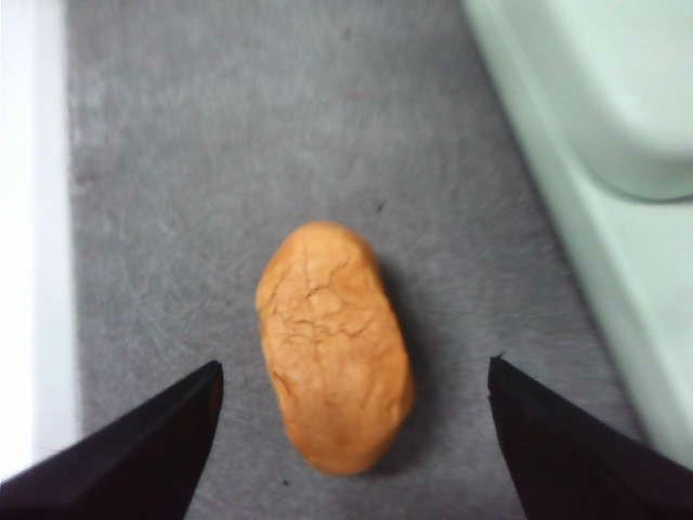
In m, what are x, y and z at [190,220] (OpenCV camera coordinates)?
(-0.078, -0.018, 0.232)

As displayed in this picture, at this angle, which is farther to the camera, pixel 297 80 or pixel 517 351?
pixel 297 80

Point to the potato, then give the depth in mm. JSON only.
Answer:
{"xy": [334, 345], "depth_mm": 164}

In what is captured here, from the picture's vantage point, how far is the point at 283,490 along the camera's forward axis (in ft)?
0.621

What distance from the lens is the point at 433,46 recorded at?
271 millimetres

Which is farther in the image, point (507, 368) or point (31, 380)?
point (31, 380)

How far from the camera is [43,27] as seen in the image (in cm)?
27.7

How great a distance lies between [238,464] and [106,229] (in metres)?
0.124

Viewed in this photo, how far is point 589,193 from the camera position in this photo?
6.95 inches

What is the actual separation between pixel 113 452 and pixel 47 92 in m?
0.248

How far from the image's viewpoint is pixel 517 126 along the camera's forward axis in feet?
0.706

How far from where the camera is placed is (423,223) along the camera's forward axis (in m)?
0.231

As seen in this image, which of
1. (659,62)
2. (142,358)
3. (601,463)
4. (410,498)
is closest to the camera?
(601,463)

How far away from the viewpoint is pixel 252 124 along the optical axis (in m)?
0.252

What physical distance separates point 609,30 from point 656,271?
0.269ft

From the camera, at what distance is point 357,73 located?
0.264 metres

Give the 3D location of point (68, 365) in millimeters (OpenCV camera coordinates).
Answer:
(-121, 45, 207)

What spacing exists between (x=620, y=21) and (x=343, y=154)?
5.02 inches
